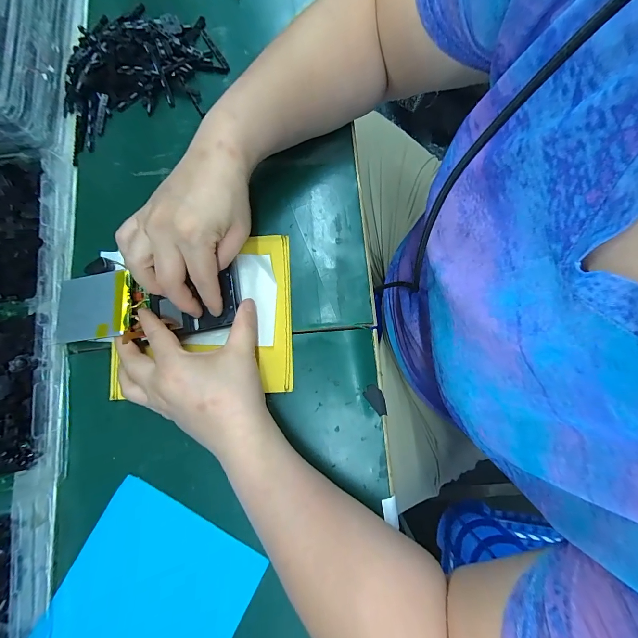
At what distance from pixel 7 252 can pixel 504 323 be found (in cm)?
44.7

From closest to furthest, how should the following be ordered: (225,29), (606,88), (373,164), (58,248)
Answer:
(606,88)
(58,248)
(225,29)
(373,164)

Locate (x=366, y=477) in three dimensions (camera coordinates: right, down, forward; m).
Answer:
(0.042, 0.141, 0.287)

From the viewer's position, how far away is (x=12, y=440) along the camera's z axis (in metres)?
0.272

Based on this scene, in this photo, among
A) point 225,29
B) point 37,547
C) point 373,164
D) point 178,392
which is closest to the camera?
point 178,392

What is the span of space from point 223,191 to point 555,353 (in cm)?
24.4

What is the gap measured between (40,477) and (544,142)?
45.7 cm

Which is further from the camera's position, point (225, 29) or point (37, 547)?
point (225, 29)

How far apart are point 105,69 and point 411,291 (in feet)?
1.340

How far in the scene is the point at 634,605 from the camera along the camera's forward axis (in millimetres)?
137

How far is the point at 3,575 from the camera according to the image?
10.54 inches

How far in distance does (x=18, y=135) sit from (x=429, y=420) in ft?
1.837

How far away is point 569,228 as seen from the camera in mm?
180

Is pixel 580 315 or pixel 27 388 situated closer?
pixel 580 315

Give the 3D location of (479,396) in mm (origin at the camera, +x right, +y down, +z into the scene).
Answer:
(117, 56, 234)

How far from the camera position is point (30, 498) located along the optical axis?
0.285m

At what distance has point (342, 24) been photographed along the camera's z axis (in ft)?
0.894

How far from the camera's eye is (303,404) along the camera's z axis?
0.297 meters

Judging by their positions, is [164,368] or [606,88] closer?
[606,88]

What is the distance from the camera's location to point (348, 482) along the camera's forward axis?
0.941 feet

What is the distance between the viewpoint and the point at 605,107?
15.1cm

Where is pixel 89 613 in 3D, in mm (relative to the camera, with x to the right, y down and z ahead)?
(-202, 260, 283)

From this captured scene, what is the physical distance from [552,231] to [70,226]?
0.427m
